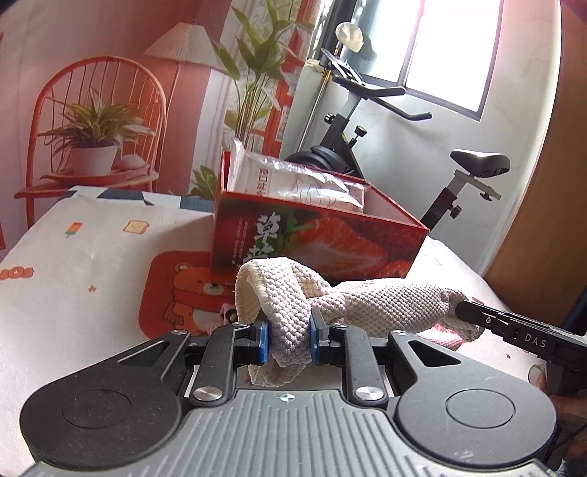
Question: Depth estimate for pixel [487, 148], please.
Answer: Roughly 92.9 centimeters from the viewpoint.

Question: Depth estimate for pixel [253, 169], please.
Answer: Roughly 46.8 centimeters from the viewpoint.

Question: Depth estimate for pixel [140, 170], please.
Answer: Roughly 72.0 centimeters from the viewpoint.

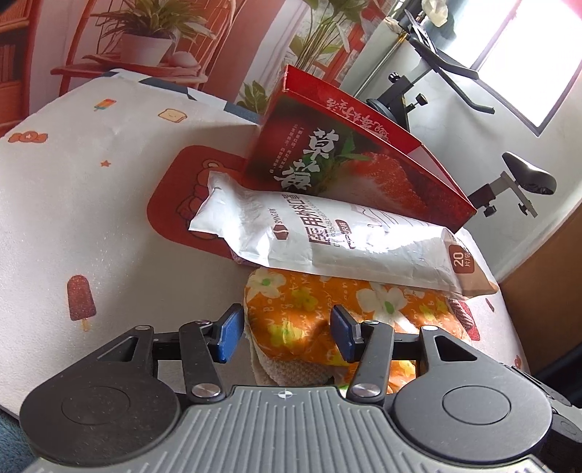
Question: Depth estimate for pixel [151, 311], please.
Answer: Roughly 17.5 centimeters from the viewpoint.

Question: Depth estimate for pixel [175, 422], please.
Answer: Roughly 4.7 centimeters from the viewpoint.

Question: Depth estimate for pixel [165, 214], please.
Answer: Roughly 23.7 centimeters from the viewpoint.

